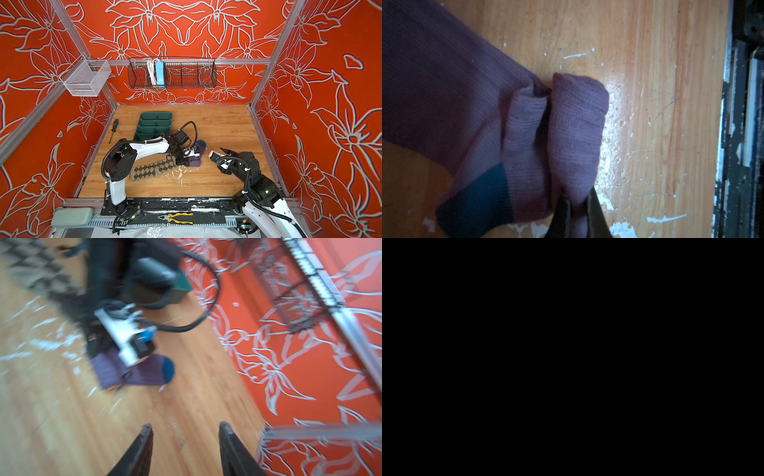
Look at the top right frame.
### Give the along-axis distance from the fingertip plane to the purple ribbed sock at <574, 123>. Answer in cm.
0.8 centimetres.

